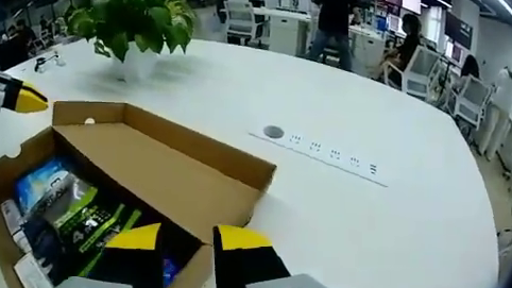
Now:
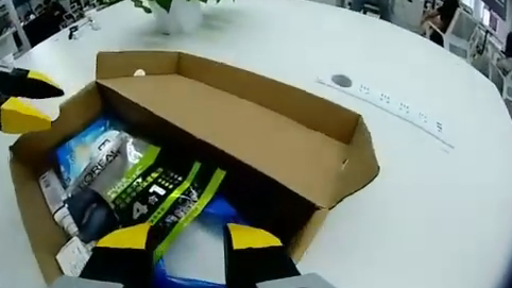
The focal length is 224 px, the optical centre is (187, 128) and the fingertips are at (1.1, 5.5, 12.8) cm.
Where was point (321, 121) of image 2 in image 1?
[237, 170]
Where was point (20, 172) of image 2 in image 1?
out of view
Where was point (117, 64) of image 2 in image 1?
[71, 112]
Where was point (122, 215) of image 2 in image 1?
[65, 239]
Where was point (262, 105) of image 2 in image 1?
[188, 155]
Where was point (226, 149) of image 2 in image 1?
[140, 195]
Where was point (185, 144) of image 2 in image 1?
[113, 188]
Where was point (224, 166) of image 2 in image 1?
[140, 208]
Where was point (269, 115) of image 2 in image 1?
[193, 165]
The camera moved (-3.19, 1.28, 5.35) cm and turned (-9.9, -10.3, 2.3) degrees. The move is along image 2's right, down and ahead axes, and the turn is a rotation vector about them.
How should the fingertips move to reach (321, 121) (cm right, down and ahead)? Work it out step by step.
In image 1: (237, 170)
Lens distortion: too large to triangulate
Depth ≈ 23.0 cm
Right of the camera ≈ 15.7 cm
Down from the camera ≈ -0.8 cm
Offset = (right, down, depth) - fingertips = (15.7, -0.8, 23.0) - (1.1, 5.5, 12.8) = (14.6, -6.3, 10.2) cm
Would closing now pinch that exact spot? no
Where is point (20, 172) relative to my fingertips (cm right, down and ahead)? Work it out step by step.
In image 1: out of view, so can't triangulate
Depth ≈ 20.8 cm
Right of the camera ≈ -19.8 cm
Down from the camera ≈ 5.3 cm
Offset = (right, down, depth) - fingertips = (-19.8, 5.3, 20.8) - (1.1, 5.5, 12.8) = (-20.9, -0.2, 8.0) cm
Would closing now pinch that exact spot? no
